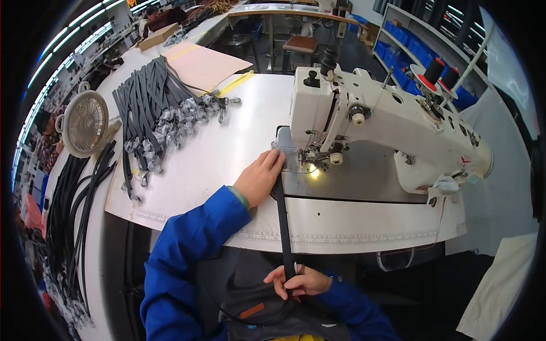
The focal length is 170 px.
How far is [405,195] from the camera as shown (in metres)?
0.366

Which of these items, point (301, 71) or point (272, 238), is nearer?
point (301, 71)

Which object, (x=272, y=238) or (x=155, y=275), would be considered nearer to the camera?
(x=155, y=275)

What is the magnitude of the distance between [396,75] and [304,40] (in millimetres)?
1266

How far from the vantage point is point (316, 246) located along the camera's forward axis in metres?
0.321

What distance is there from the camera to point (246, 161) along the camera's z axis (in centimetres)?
39.6

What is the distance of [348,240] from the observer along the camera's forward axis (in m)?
0.325

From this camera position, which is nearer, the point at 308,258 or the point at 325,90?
the point at 325,90

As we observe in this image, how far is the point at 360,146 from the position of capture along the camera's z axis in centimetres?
40.5

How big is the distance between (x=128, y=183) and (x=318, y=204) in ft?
1.599

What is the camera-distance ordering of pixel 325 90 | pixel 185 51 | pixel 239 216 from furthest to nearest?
pixel 185 51
pixel 239 216
pixel 325 90

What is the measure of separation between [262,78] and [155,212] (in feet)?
1.637

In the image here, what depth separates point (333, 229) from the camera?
13.17 inches

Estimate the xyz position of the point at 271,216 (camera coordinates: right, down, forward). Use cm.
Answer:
(-1.7, 7.7, 34.3)

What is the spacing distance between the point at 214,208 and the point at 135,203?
0.257 m

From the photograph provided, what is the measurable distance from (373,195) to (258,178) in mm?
268

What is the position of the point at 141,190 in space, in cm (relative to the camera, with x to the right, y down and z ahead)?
(-36.6, 3.2, 35.2)

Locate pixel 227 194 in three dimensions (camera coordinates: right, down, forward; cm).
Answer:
(-9.3, 3.0, 29.9)

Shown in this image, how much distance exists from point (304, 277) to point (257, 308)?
18.9 centimetres

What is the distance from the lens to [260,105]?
0.457 metres

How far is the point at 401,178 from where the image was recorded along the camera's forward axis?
37.4 cm

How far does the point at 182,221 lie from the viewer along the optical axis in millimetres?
256

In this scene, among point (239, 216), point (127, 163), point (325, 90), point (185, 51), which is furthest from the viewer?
point (185, 51)
